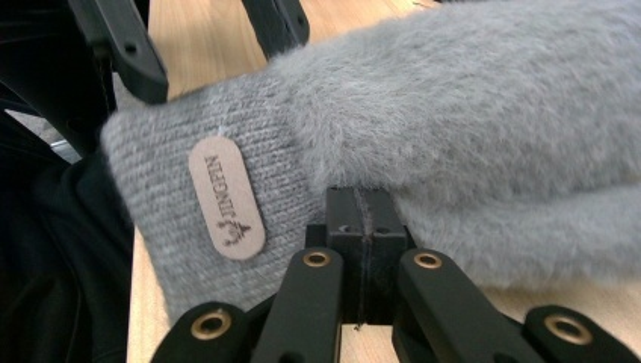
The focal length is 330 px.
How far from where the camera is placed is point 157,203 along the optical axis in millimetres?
119

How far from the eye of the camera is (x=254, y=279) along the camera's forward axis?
0.103m

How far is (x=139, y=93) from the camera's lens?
122mm

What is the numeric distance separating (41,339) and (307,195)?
0.660 feet

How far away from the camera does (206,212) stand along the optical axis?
0.121 meters

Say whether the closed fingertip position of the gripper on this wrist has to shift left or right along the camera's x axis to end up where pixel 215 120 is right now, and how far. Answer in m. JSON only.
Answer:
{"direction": "left", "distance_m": 0.047}

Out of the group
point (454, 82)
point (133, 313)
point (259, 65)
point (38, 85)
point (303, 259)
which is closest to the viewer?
point (303, 259)

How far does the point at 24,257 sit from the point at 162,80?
198mm

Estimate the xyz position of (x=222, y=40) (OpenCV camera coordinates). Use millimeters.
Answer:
(-74, -108, 250)

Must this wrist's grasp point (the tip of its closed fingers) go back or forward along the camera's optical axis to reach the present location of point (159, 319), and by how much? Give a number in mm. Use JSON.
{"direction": "forward", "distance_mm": 26}

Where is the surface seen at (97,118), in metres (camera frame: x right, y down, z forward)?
(-0.258, -0.072, 0.378)

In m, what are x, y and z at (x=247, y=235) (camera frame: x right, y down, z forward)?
(-0.027, 0.020, 0.121)

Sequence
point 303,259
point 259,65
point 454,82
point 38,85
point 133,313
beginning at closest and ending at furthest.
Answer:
point 303,259
point 454,82
point 133,313
point 259,65
point 38,85

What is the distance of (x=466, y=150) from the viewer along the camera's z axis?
0.353ft

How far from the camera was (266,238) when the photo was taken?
11.7cm

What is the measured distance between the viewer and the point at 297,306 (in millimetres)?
55

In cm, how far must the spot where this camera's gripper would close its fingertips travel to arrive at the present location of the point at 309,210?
1.6

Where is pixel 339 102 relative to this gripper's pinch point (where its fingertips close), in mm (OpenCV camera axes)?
(-2, -34, 2)

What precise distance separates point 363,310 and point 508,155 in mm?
71

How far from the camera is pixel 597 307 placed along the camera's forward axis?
114 millimetres

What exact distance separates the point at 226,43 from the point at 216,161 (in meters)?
0.163

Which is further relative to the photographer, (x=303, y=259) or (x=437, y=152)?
(x=437, y=152)

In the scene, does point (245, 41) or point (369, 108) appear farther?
point (245, 41)

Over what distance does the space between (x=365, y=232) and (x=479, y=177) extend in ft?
0.190

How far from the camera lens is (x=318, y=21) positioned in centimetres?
24.3

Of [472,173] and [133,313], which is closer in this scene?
[472,173]
